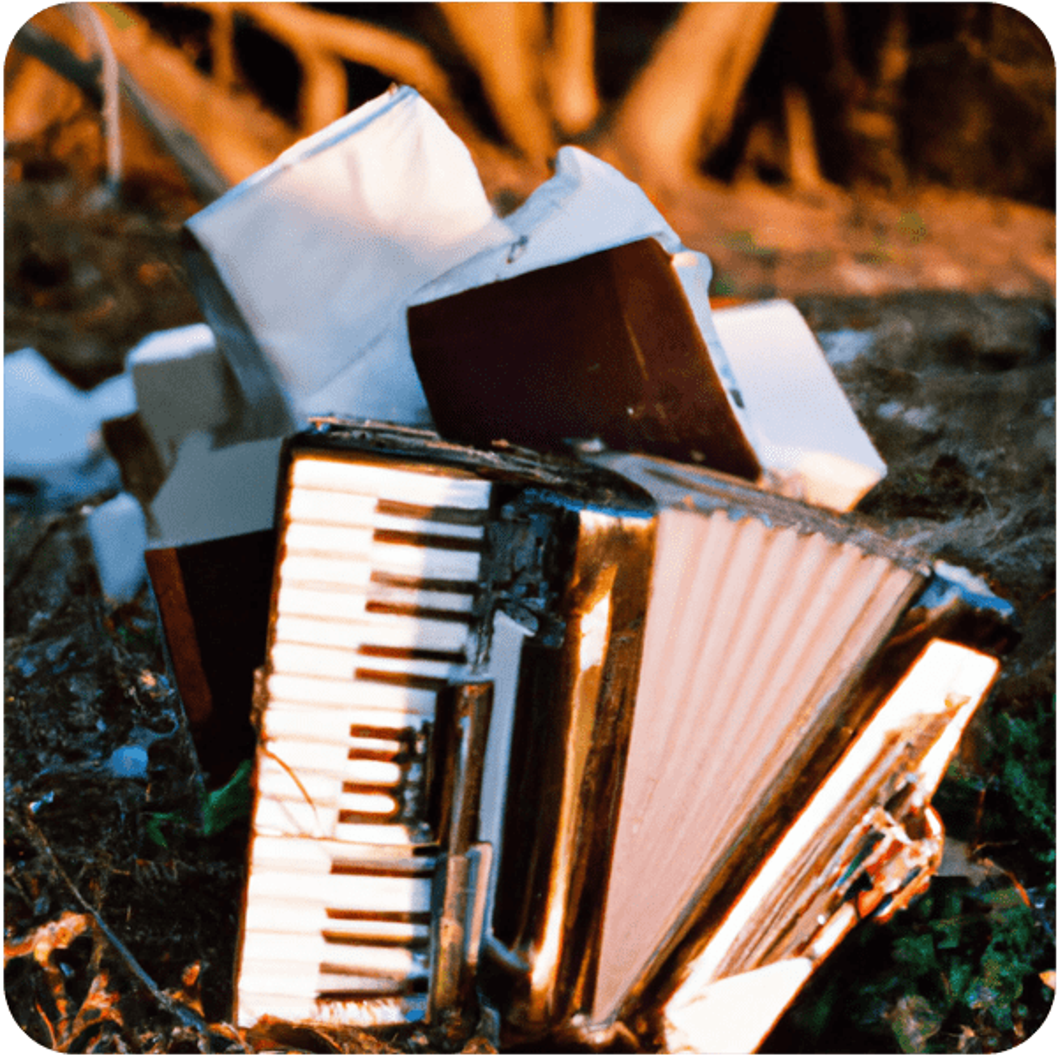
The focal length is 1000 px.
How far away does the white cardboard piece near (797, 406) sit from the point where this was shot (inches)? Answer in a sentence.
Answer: The distance between the lens and the white cardboard piece near (797, 406) is 32.5 inches.
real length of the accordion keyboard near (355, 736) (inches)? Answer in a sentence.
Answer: Taking its longest dimension, the accordion keyboard near (355, 736) measures about 14.3 inches.
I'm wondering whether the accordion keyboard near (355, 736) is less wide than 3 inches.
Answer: No
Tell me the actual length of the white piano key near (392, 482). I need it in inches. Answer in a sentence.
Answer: End to end, the white piano key near (392, 482) spans about 5.0 inches.
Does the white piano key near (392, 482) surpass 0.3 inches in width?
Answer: Yes
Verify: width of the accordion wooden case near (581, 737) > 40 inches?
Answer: No
